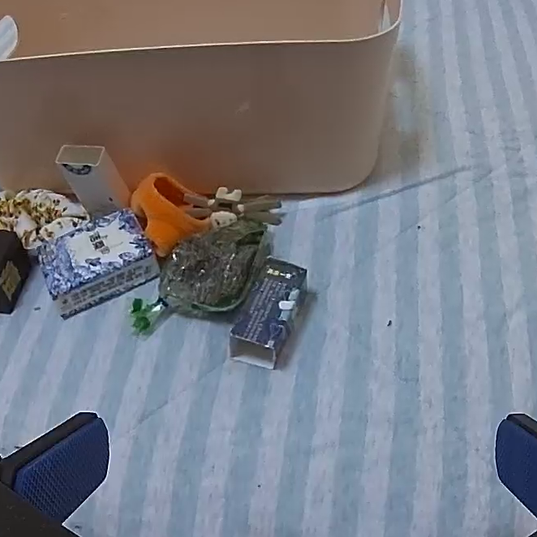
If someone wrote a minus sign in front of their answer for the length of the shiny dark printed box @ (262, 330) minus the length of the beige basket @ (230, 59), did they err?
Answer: no
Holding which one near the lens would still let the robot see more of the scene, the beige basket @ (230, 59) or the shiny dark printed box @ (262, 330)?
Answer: the shiny dark printed box
